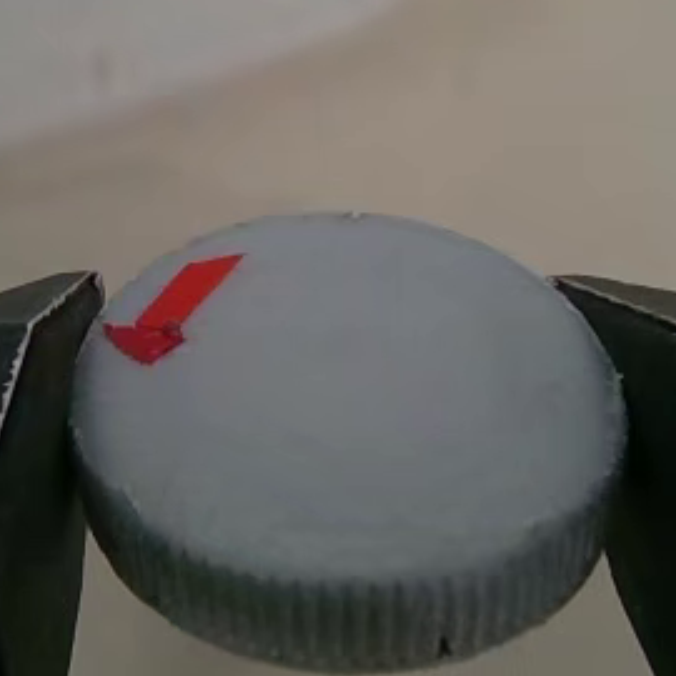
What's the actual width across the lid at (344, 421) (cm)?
4
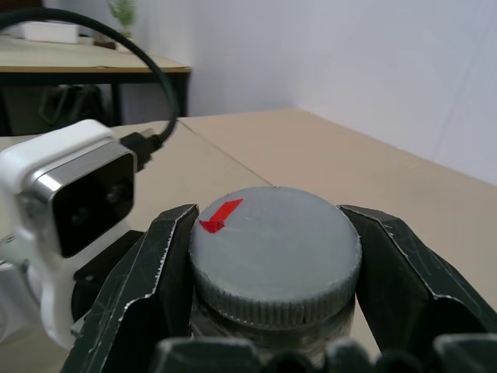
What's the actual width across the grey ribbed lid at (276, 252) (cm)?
4
